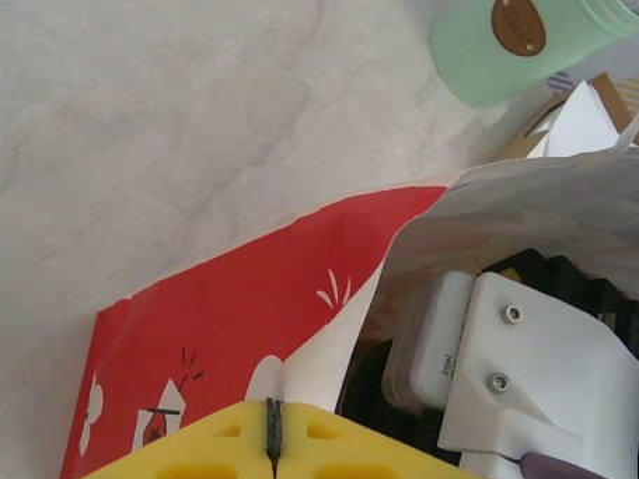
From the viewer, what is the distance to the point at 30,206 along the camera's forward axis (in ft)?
0.977

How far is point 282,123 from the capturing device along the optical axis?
412mm

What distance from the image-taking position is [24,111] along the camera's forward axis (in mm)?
307

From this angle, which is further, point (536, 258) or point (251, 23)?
point (251, 23)

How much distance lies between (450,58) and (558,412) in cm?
43.7

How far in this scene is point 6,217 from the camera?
289 mm

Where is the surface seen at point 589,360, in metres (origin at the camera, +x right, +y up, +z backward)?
(0.070, -0.031, -0.149)

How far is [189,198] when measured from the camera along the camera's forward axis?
356 mm

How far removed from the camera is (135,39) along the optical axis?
0.358m

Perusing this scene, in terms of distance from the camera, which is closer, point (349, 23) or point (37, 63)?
point (37, 63)

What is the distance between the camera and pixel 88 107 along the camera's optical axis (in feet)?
1.082

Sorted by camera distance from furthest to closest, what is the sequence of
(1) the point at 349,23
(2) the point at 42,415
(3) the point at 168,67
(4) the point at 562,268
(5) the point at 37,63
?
(1) the point at 349,23 > (3) the point at 168,67 > (5) the point at 37,63 > (2) the point at 42,415 > (4) the point at 562,268

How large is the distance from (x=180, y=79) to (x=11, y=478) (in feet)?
0.855

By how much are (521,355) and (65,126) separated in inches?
11.22

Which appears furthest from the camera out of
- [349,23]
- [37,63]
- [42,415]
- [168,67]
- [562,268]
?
[349,23]

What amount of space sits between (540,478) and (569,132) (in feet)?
1.598

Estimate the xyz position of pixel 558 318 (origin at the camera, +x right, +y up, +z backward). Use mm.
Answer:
(63, -21, -151)

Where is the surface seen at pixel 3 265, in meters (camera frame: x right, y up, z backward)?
(-0.171, -0.014, -0.284)

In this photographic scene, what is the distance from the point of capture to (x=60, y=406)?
0.936 feet

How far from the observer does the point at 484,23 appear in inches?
19.00

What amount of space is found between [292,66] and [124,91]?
5.55 inches

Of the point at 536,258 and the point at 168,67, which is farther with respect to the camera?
the point at 168,67

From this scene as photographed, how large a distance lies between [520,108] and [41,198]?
1.590 feet
